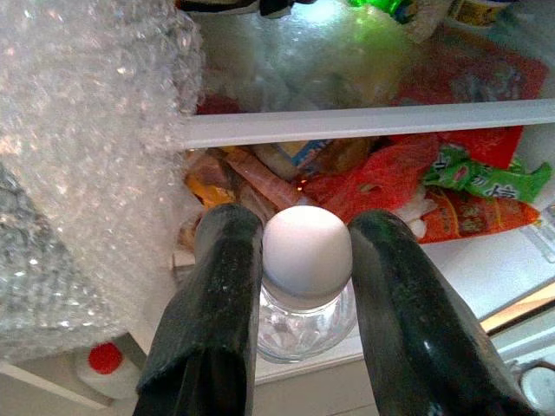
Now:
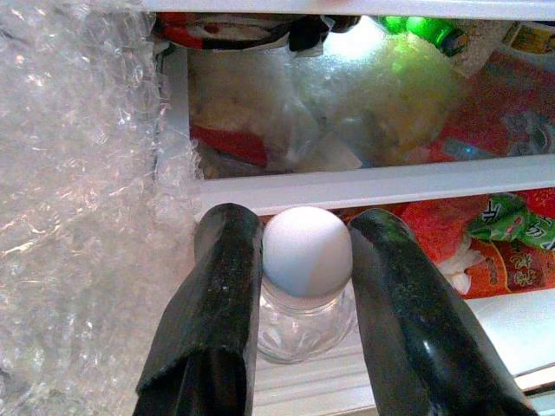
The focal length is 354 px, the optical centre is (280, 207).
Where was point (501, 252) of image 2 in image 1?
[452, 202]
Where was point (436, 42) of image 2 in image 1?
[390, 11]
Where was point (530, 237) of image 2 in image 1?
[475, 187]
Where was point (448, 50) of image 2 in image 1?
[401, 18]
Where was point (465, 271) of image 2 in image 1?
[421, 218]
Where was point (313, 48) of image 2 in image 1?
[281, 11]
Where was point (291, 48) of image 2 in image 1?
[262, 14]
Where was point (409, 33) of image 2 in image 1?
[368, 5]
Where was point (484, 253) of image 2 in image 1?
[437, 202]
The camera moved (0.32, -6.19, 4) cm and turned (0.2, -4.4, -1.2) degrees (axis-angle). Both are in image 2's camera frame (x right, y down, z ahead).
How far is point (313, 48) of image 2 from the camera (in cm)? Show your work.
Match in image 1: (281, 11)
Lens distortion: small
Corrected for the turn = (281, 11) rotated by (-0.2, 4.4, 1.2) degrees = (312, 12)
Disparity in y = 12 − 48 = -36 px
Pixels from centre = 12 − 207 = -195 px
Depth = (focal length × move down − pixels from centre × move ahead) / disparity = (354 × (-6.19) − (-195) × 4) / (-36) = (-2191.26 − (-780)) / (-36) = -1411.26 / (-36) = 39.2 cm
